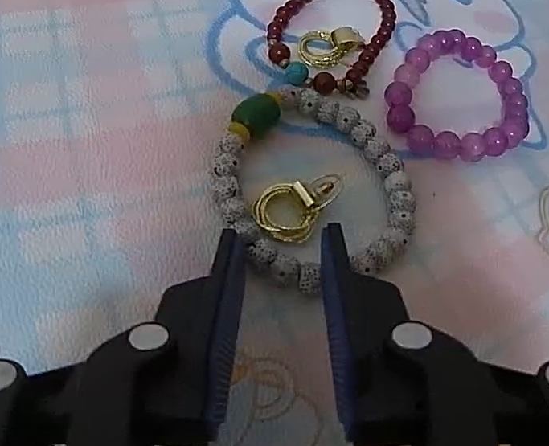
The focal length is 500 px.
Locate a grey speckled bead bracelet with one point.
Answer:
(374, 149)

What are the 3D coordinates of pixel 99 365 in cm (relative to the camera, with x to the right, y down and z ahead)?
(-2.8, 2.4, 7.4)

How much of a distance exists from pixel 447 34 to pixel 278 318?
0.435 feet

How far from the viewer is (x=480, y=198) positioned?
160 millimetres

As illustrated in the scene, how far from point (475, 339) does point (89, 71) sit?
14.8cm

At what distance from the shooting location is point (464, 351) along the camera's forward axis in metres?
0.078

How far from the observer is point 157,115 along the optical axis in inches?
5.90

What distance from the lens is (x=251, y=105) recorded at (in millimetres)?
150

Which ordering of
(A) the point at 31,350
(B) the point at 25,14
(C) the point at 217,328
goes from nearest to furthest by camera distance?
(C) the point at 217,328, (A) the point at 31,350, (B) the point at 25,14

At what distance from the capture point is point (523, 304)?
5.67 inches

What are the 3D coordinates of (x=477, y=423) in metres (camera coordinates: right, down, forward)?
(0.028, 0.030, 0.063)

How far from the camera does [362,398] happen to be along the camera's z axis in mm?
75

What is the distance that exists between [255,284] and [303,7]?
0.119m

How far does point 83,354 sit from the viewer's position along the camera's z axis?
0.371 feet

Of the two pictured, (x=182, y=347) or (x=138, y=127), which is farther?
(x=138, y=127)

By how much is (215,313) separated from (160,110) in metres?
0.083

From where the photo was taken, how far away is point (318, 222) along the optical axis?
14.5 centimetres

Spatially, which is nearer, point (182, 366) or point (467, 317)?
point (182, 366)
